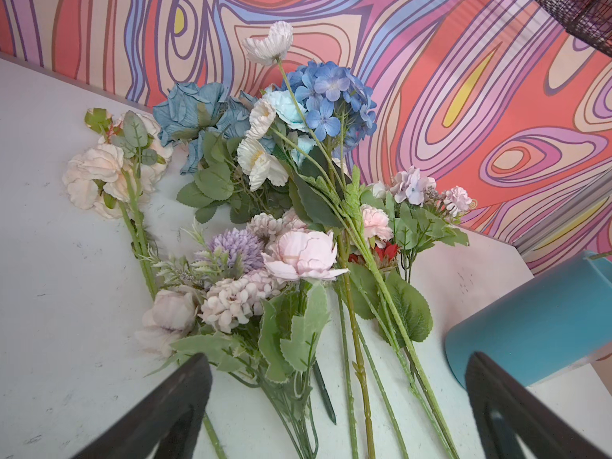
How far apart sideways are the gripper tips and the green leaf seen at (307,325), and in what direction? [inches] Answer in JSON. Positive means right.
Answer: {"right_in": -0.8}
Tell me whether the green stem seen at (213,438) is above or below the gripper axis in the wrist view, and how far. [inches] Answer in JSON. Positive means up.
Answer: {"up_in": -6.3}
What is the current distance between the fingertips and the blue vase? [inches] Answer in JSON.
Answer: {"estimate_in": 11.8}
I need to center on the green stem seen at (213,438). Shift left or right? Answer in JSON.
Answer: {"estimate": "left"}
How far ahead, along the approach direction, is the green stem seen at (213,438) from the gripper fingers? [inches] Answer in JSON.
Answer: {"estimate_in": 2.3}
how far do I still have to push forward to be even with the green leaf seen at (307,325)
[inches] Answer in JSON.
Answer: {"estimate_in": 3.2}
